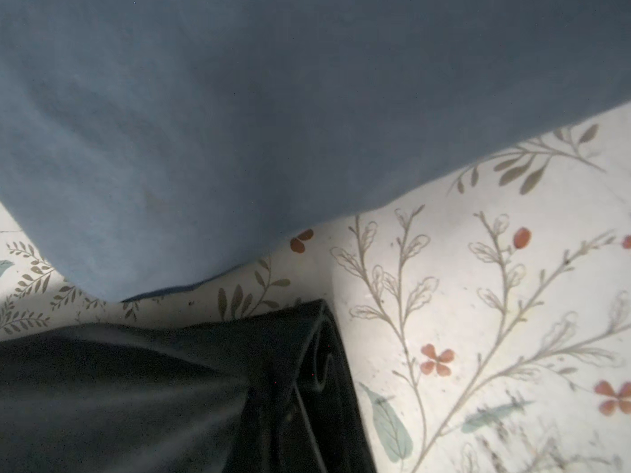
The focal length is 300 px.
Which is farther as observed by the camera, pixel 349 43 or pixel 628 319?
pixel 628 319

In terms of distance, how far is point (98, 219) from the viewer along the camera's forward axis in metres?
0.096

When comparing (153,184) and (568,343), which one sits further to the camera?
(568,343)

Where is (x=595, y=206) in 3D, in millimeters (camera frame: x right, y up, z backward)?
(103, 11, -128)

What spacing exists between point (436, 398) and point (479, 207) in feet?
0.256

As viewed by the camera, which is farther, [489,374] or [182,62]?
[489,374]

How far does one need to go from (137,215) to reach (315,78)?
0.227ft

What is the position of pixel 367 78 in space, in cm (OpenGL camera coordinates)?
(1.2, 3.7, -7.6)

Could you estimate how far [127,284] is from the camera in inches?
4.35

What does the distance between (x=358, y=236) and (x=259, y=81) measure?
7.9cm

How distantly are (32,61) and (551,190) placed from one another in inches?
7.47

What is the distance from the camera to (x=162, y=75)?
80mm

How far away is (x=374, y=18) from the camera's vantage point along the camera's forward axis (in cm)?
7.4

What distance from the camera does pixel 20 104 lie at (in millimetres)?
86

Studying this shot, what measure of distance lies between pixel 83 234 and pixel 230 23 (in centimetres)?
8.4

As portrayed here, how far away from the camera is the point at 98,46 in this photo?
0.263 feet

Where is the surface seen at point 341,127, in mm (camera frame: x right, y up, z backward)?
(6, 27, -79)

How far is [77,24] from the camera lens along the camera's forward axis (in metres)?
0.080

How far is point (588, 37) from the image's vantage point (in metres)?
0.072

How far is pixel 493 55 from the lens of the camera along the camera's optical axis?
7.3 centimetres

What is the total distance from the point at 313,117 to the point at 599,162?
115mm
